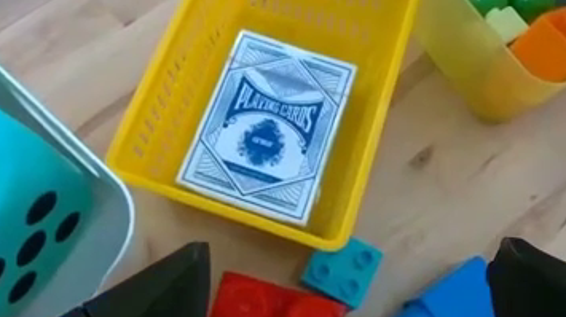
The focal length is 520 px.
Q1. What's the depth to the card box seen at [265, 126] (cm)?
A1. 25.8 cm.

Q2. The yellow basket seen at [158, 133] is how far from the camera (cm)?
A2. 26.1 cm.

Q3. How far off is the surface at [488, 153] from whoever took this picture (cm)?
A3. 30.4 cm.

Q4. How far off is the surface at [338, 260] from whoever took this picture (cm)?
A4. 25.6 cm.

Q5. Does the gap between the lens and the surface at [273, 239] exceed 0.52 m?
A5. No.

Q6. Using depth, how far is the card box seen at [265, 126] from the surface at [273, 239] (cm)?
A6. 6.4 cm.

